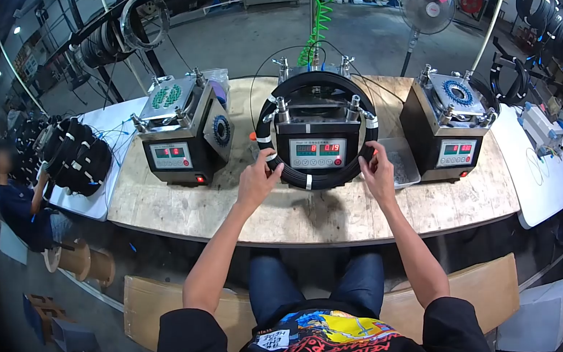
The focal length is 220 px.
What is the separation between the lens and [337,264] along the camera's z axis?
1276mm

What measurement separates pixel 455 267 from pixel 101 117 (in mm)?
2757

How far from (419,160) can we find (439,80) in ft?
0.868

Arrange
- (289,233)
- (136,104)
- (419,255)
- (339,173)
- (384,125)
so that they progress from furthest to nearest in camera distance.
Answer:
(136,104) > (384,125) > (289,233) > (339,173) > (419,255)

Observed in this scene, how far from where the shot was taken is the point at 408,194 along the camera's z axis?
2.115ft

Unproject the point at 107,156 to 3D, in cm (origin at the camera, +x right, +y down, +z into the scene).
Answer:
(-89.8, -7.6, 87.9)

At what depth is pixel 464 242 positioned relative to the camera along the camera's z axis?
113.4cm

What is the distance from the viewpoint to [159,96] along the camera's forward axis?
1.951 ft

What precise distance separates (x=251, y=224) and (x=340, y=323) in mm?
407

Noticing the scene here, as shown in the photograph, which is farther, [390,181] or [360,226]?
[360,226]

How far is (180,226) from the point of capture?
0.695m

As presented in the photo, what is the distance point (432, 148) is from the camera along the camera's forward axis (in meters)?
0.536

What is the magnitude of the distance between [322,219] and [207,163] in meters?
0.404

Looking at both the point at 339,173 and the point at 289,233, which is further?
the point at 289,233

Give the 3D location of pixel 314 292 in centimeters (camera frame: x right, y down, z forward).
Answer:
(19.1, 73.5, 125.4)

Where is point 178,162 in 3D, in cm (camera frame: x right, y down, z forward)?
(-32.8, -3.6, 65.1)

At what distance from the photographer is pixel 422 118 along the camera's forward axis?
22.78 inches

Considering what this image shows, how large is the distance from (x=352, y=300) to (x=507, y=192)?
0.771 metres

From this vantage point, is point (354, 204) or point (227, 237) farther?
point (354, 204)

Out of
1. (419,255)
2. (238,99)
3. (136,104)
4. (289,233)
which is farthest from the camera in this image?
(136,104)

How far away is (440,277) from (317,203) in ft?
1.385

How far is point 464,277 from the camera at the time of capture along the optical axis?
57.7cm

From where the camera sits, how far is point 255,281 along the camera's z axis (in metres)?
0.661
